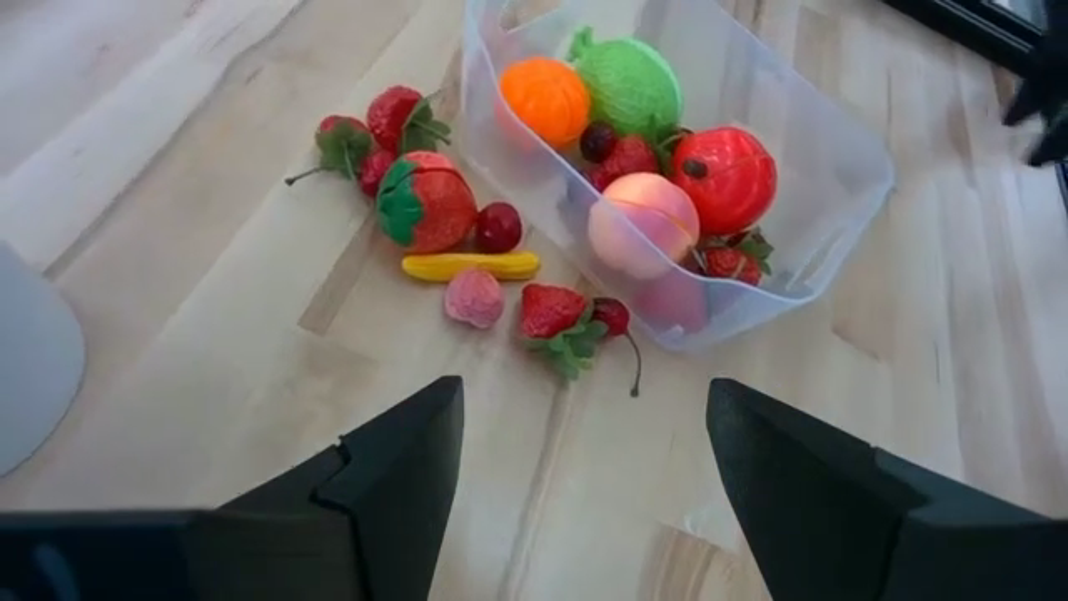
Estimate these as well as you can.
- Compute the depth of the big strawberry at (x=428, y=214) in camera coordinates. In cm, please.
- 23.3 cm
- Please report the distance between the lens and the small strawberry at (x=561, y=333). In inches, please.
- 9.4 in
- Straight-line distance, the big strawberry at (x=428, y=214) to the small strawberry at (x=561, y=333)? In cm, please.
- 7.7 cm
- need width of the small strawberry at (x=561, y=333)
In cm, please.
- 4.3 cm
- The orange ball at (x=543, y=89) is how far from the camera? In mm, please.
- 282 mm
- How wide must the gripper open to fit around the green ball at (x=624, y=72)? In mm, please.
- 47 mm
